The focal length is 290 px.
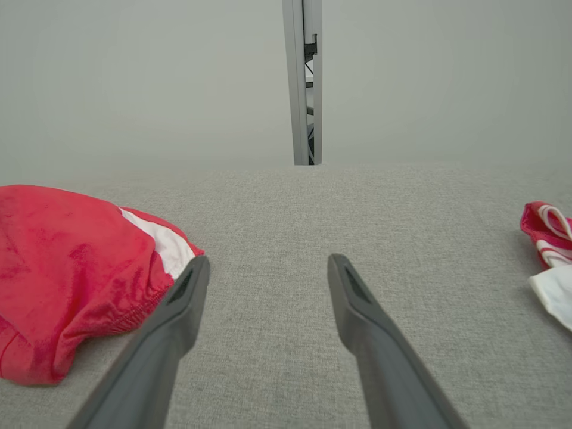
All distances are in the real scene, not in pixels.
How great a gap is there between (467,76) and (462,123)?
0.09m

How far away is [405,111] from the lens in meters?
0.62

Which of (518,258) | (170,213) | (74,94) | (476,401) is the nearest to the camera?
(476,401)

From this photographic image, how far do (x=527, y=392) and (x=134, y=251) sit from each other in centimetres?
24.4

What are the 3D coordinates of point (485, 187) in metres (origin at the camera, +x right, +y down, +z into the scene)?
(0.208, -0.028, 0.323)

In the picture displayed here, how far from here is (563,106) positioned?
1.885 feet

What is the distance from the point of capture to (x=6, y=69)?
64.3 centimetres

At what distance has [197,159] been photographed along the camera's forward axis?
2.376ft

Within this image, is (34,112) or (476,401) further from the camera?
(34,112)

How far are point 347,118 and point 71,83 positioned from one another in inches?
24.69

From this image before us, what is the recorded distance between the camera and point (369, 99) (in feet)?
2.05

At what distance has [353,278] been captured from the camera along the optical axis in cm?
9.3

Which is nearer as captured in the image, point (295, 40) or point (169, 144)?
point (295, 40)

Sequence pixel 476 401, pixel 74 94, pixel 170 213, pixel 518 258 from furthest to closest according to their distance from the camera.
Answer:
pixel 74 94 > pixel 170 213 > pixel 518 258 > pixel 476 401

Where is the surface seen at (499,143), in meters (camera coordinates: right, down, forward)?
(0.429, -0.143, 0.628)

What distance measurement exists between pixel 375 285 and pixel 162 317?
0.16m

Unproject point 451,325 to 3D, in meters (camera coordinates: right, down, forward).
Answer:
(0.099, 0.067, 0.177)

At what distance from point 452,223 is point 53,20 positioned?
0.82 meters

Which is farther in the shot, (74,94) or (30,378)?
(74,94)

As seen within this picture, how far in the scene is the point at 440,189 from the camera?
320 millimetres

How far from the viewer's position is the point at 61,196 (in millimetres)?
242

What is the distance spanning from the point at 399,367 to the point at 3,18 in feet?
3.08

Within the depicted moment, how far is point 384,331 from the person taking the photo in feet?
0.24
